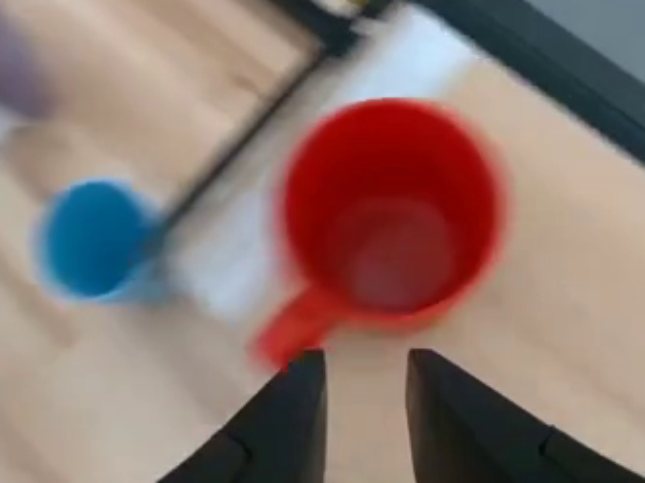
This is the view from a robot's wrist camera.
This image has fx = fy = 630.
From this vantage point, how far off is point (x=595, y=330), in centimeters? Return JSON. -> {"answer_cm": 30.6}
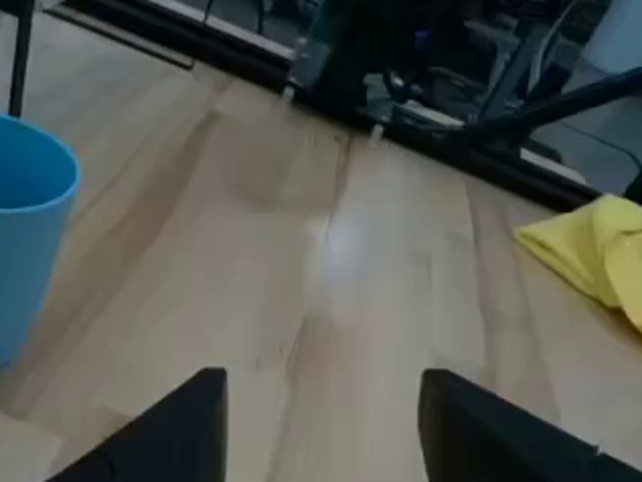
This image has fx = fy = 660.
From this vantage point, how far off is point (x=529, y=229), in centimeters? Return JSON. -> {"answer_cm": 66.5}
